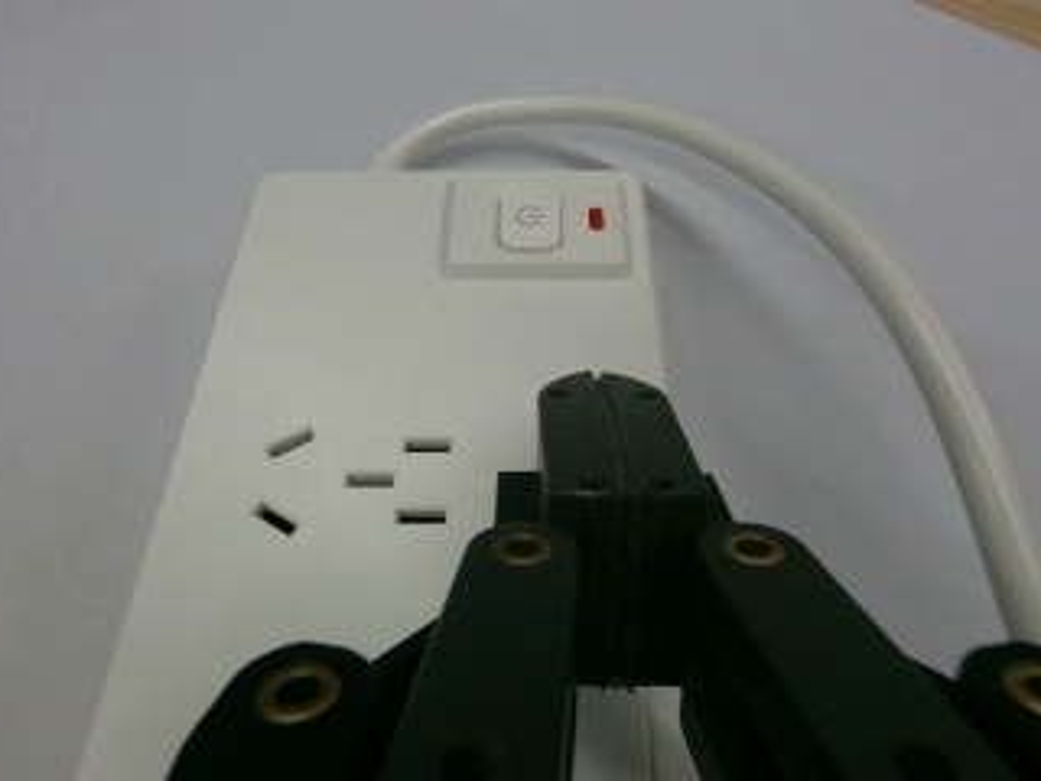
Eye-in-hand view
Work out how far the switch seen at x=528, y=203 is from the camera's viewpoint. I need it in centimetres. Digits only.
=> 14.8
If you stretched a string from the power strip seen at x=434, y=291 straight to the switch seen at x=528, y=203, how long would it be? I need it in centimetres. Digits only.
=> 2.9
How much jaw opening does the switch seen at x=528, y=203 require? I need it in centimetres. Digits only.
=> 1.3
